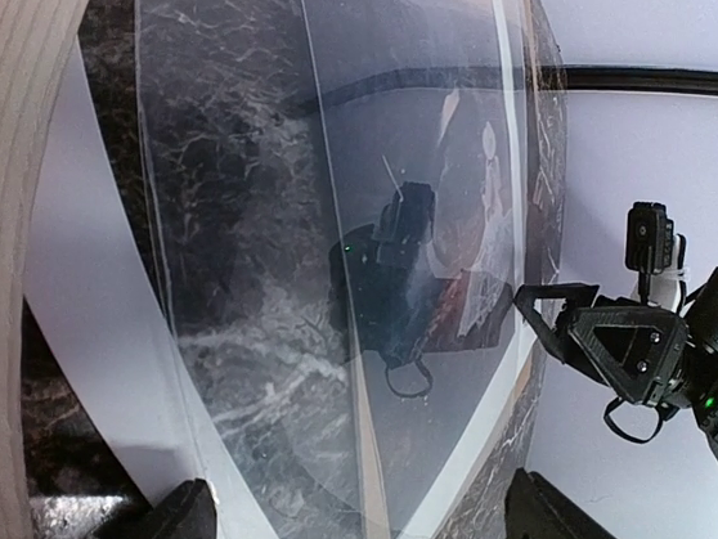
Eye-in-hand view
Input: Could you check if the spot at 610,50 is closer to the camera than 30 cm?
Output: No
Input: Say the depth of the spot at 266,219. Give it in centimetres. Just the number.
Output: 11.0
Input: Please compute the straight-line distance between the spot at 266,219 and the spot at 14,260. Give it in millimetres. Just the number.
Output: 63
